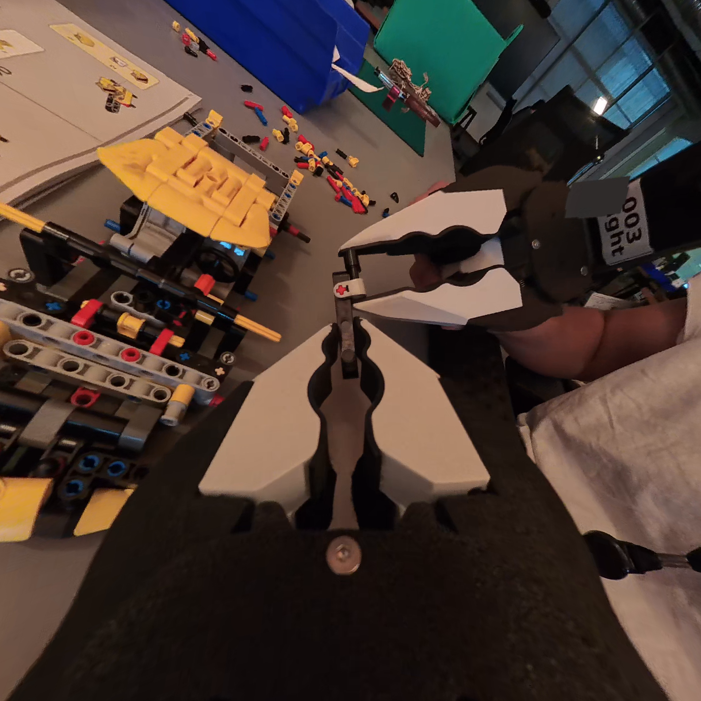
(1) i need the depth for the spot at pixel 661,280
[A] 155.1cm [B] 636.9cm [C] 248.4cm [D] 397.8cm
Solution: C
(2) From the camera's point of view, which is nearer: the spot at pixel 647,524 or the spot at pixel 323,113?
[A] the spot at pixel 647,524 [B] the spot at pixel 323,113
Solution: A
(3) How far does the spot at pixel 225,414 lie from the point of view of this shot?
[A] 4.0cm [B] 11.6cm [C] 5.7cm [D] 8.2cm
Solution: D
(4) Compute the depth of the spot at pixel 138,274 in camera coordinates.
[A] 12.4cm [B] 3.2cm [C] 6.3cm [D] 24.5cm
Solution: A
(5) Let me know the depth of the spot at pixel 676,196.
[A] 6.2cm [B] 13.5cm [C] 2.8cm
Solution: B
(6) Find the depth of the spot at pixel 164,8.
[A] 68.8cm [B] 139.8cm [C] 33.9cm
Solution: C
(7) how far apart the spot at pixel 225,414 and the spot at pixel 647,524
[A] 16.7cm [B] 35.1cm
Solution: B
